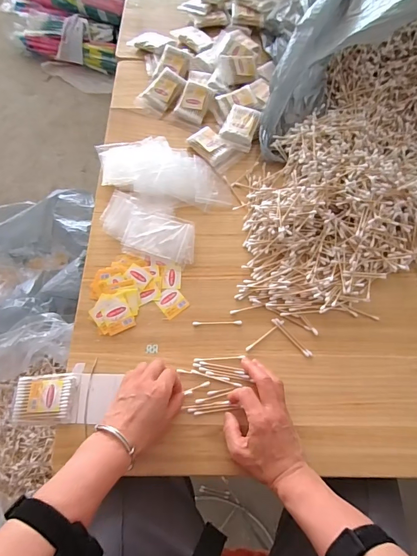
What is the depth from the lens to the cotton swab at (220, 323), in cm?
49.6
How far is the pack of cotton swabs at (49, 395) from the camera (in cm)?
44.7
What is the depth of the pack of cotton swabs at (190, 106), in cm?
64.3
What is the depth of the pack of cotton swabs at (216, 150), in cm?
60.8
